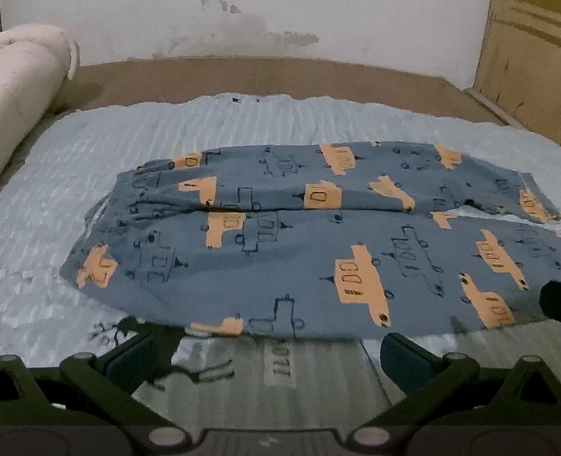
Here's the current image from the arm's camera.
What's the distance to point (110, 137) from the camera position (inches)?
Roughly 21.3 in

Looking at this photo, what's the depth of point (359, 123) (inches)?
Roughly 23.3 in

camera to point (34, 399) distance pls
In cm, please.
Roughly 5.8 cm

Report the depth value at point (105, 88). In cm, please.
Roughly 98.9 cm

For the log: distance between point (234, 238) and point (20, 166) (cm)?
Roughly 44.4 cm

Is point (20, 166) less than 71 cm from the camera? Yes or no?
Yes

